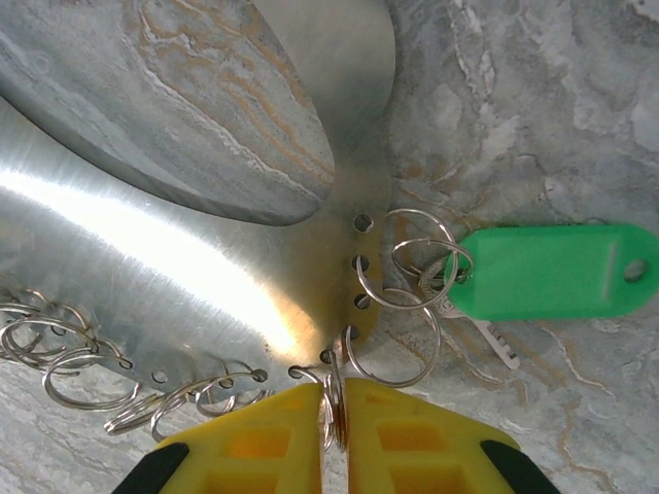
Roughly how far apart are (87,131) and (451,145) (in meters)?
0.083

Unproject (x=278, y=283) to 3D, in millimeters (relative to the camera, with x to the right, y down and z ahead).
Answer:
(-13, 9, 98)

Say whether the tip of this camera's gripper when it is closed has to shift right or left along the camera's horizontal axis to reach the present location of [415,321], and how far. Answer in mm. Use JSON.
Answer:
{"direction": "right", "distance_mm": 20}

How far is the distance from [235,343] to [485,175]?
74 millimetres

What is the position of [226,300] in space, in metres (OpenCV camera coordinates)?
(-0.026, 0.013, 0.101)

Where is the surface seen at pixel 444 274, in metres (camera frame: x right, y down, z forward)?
(0.027, 0.006, 0.095)

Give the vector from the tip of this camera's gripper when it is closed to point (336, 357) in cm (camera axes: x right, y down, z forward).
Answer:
(0.0, -0.7, 1.0)

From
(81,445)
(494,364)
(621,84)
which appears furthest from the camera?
(81,445)

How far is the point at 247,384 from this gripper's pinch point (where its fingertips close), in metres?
0.029

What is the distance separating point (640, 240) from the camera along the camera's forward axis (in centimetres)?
8.8

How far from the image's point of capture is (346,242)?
0.094 m

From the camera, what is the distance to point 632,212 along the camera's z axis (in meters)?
0.087

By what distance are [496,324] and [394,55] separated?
0.067 m

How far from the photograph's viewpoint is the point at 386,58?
82 mm

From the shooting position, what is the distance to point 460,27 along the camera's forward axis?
0.260ft

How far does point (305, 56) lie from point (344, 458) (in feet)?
0.349

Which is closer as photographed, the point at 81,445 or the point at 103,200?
the point at 103,200

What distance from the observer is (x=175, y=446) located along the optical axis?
64 mm

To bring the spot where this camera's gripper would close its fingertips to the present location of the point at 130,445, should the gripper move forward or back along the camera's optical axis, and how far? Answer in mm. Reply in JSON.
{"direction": "forward", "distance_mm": 28}

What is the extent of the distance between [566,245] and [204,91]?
0.086 m

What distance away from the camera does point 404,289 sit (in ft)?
0.321

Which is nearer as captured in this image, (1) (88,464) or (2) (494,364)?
(2) (494,364)

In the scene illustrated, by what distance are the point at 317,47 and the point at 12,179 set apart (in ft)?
0.257

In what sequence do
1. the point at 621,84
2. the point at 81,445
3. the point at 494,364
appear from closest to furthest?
the point at 621,84
the point at 494,364
the point at 81,445

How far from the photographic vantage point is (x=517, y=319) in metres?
0.094

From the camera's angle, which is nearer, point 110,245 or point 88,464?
point 110,245

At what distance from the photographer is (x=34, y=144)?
93 millimetres
